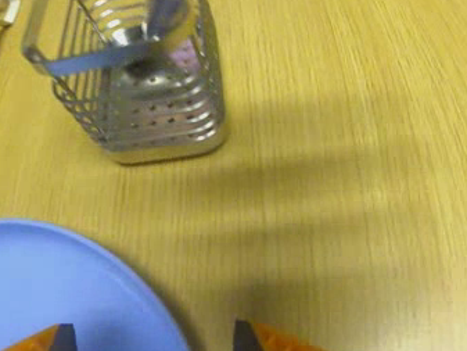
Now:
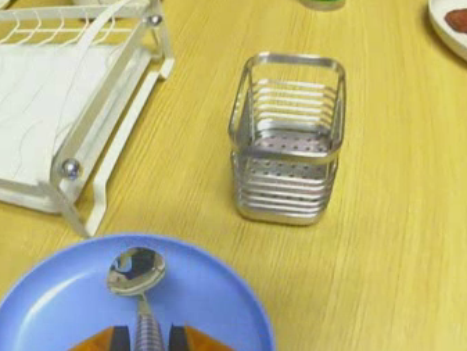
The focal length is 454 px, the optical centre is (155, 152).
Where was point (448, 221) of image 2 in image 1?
[411, 100]
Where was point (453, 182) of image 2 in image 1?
[401, 48]
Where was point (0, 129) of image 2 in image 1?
out of view
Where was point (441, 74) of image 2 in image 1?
out of view
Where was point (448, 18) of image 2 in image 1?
out of view
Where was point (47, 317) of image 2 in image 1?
out of view
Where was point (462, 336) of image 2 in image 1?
out of view
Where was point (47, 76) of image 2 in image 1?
out of view
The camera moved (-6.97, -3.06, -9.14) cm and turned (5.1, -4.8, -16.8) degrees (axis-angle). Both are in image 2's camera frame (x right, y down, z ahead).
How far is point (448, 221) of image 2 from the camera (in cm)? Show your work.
Match in image 1: (411, 100)
Lens distortion: too large to triangulate
Depth ≈ 29.3 cm
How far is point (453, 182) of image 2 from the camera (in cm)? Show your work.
Match in image 1: (401, 48)
Lens distortion: too large to triangulate
Depth ≈ 31.5 cm
